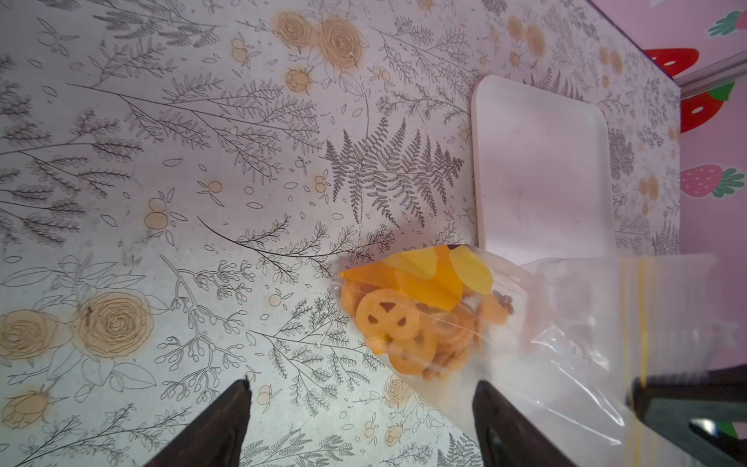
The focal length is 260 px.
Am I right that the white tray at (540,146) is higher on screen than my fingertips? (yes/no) yes
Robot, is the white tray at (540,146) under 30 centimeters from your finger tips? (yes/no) no
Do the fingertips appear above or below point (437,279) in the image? below
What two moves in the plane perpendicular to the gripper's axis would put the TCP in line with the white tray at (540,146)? 23.1 centimeters to the right / 3.9 centimeters up
